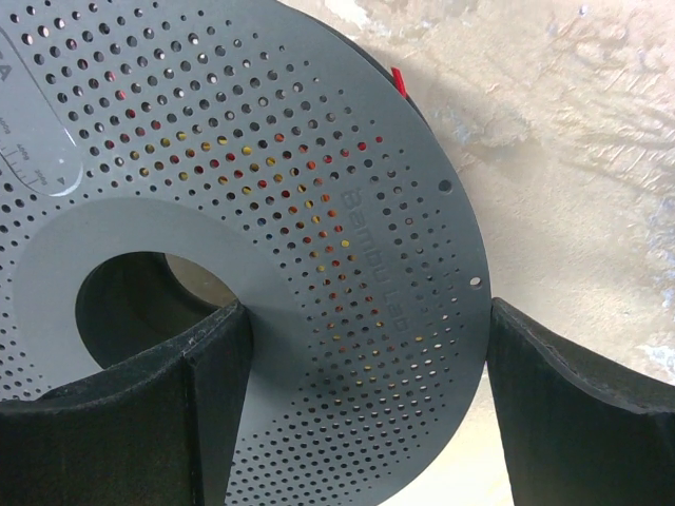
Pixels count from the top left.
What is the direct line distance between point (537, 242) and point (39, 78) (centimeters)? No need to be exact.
About 20 cm.
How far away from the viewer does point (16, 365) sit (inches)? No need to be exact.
6 in from the camera.
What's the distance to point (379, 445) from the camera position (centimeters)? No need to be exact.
15 cm from the camera.
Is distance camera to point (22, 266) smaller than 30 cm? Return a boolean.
true
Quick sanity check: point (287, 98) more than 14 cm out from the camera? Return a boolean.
false
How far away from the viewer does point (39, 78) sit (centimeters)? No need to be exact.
Maybe 12 cm.
